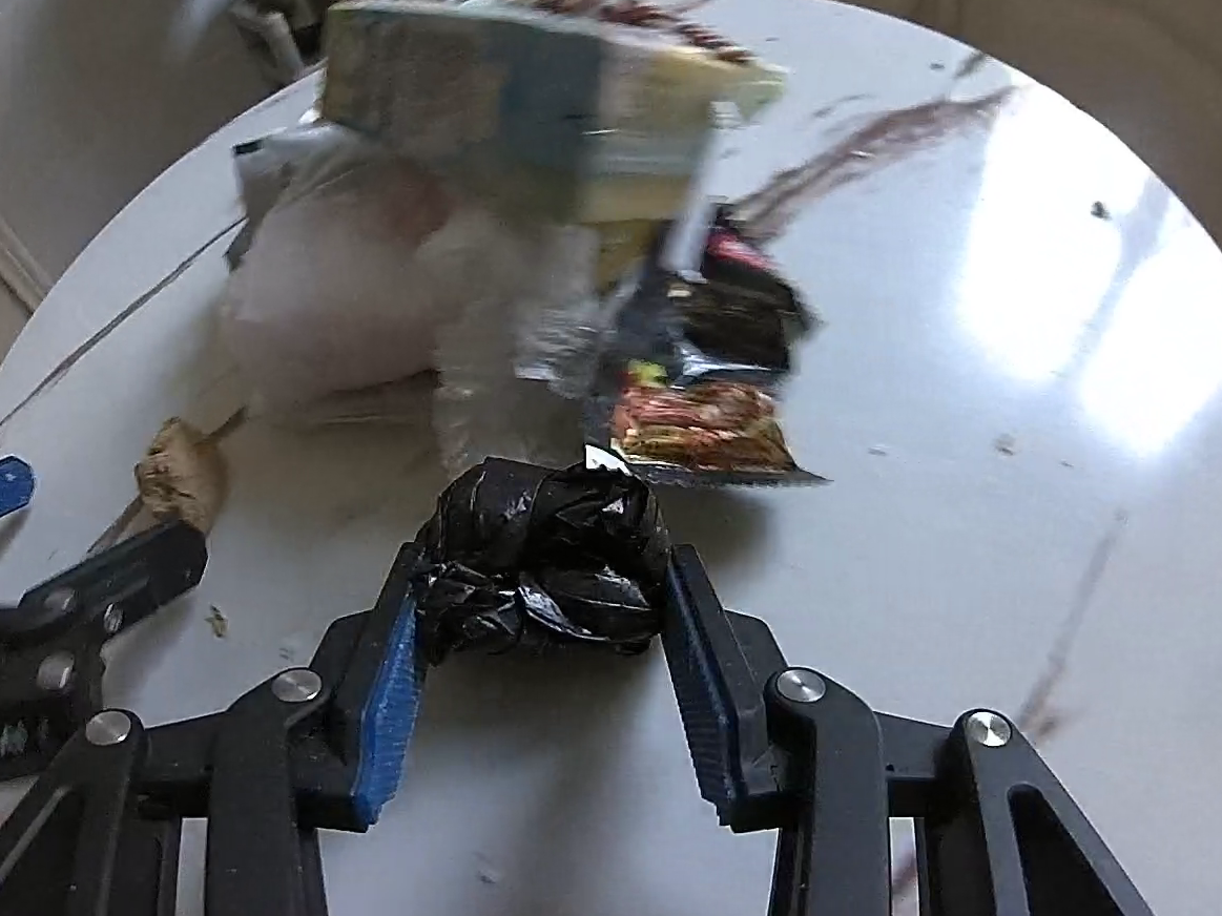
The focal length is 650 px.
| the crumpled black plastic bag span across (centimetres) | 4 |
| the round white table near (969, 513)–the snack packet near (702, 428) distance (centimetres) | 7 |
